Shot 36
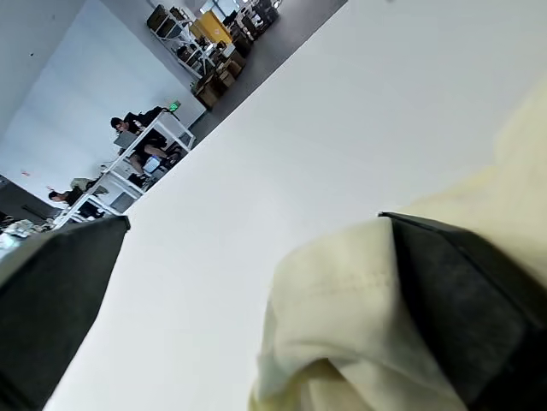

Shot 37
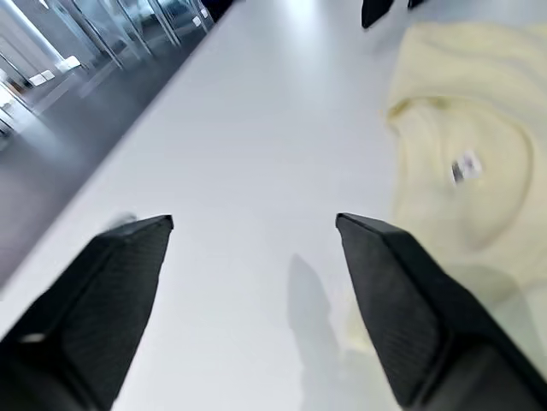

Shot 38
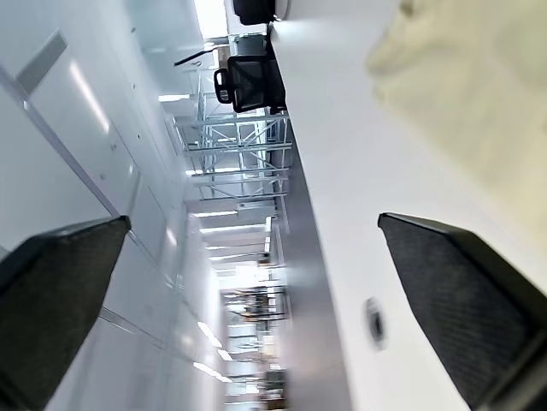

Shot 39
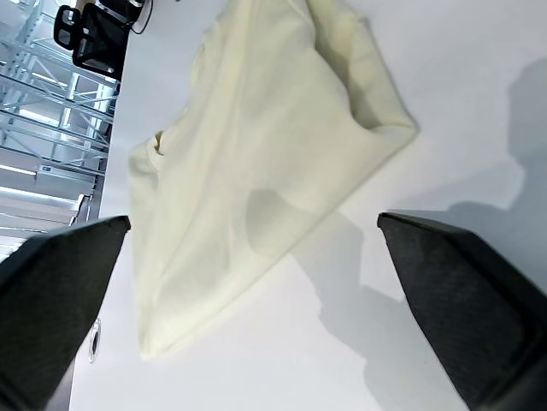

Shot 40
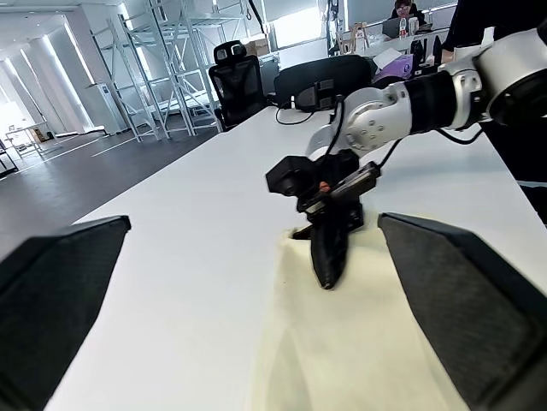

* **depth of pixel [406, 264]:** 3.1 in
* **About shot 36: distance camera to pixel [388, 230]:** 3.1 in
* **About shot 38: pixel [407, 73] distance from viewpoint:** 10.2 in
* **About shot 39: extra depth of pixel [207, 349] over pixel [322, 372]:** 2.8 in
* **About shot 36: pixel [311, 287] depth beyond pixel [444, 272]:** 0.9 in
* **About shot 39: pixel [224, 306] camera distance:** 7.0 in
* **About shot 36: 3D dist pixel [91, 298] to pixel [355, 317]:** 3.0 in
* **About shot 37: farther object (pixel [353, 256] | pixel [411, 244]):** Pixel [353, 256]
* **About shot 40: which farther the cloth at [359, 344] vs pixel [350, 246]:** Pixel [350, 246]
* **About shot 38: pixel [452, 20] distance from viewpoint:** 7.7 in
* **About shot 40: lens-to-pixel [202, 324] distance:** 10.6 in
